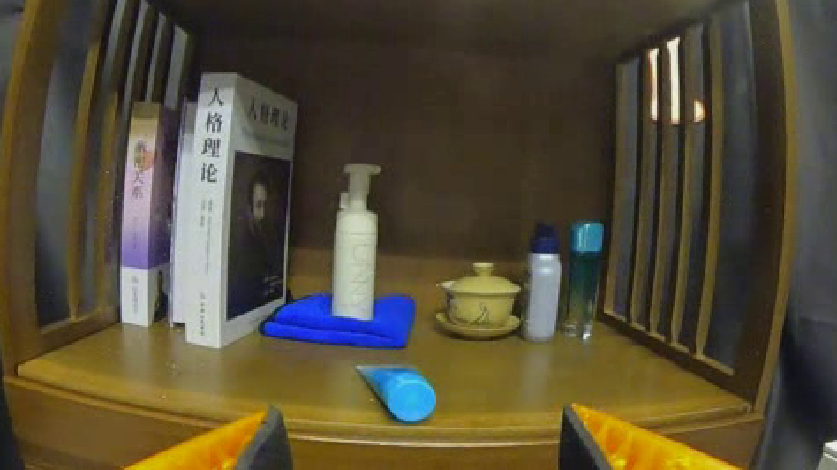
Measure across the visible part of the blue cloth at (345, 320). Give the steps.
Actual size: about 14.1 cm
Opposite edges: (269, 319), (412, 322)
Apparent size = sqrt((412 - 269)^2 + (322 - 319)^2) = 143 px
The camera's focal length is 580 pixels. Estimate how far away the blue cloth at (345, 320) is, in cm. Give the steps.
Depth = focal length * actual size / apparent size = 580 * 14.1 / 143 = 57.2 cm
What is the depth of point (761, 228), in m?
0.359
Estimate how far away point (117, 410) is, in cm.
30.4
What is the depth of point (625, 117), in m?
0.672
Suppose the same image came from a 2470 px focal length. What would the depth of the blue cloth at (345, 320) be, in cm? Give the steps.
Depth = focal length * actual size / apparent size = 2470 * 14.1 / 143 = 243.5 cm
